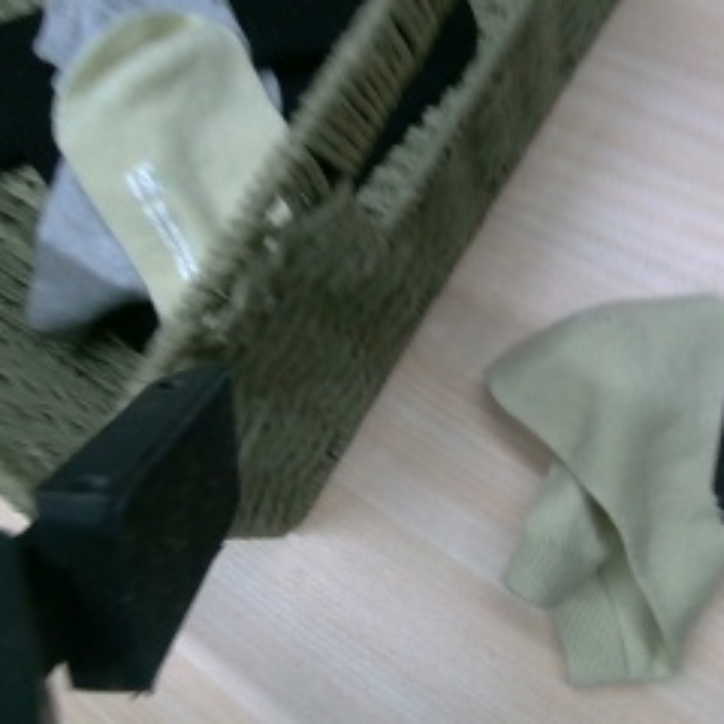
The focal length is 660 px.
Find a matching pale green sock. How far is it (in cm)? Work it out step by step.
Position in the image: (610, 384)
Edges: (625, 302), (662, 674)
Span in pixels = sqrt((662 - 625)**2 + (674 - 302)**2) = 374 px
Actual span ~ 11.6 cm
Depth = focal length * actual span / span in pixels = 660 * 11.6 / 374 = 20.5 cm
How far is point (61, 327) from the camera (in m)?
0.236
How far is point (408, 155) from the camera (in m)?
0.243
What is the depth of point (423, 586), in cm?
21.8
